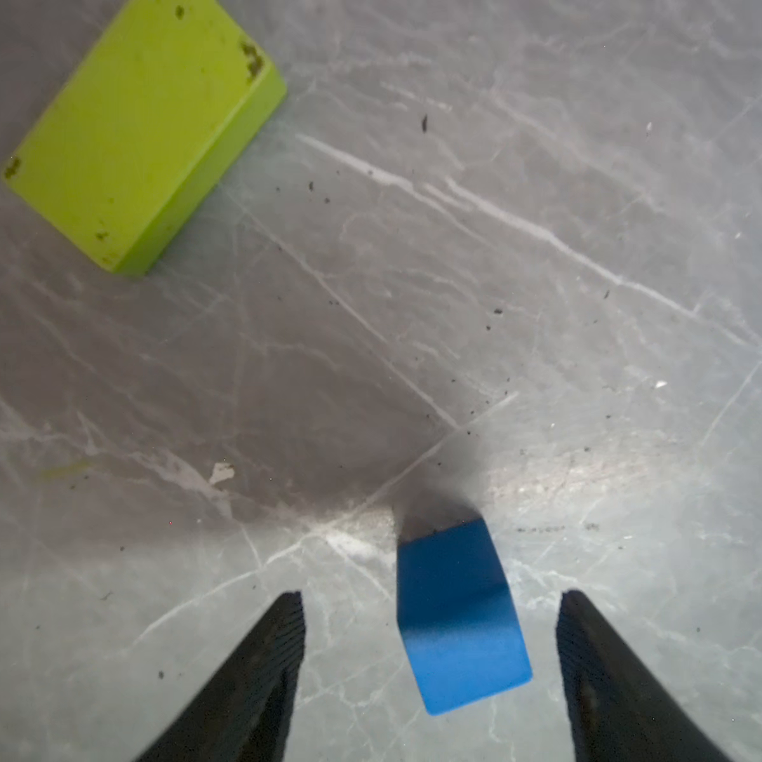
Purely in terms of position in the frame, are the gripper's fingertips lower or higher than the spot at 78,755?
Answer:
Higher
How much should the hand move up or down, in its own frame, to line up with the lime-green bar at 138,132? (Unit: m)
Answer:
Up: 0.090 meters
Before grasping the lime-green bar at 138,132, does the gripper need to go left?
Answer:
Yes
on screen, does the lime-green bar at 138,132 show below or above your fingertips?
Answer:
Above
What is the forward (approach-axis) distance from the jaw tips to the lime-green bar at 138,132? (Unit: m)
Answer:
0.049 meters
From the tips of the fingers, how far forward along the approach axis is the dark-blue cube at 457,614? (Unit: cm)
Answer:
1.0 centimeters
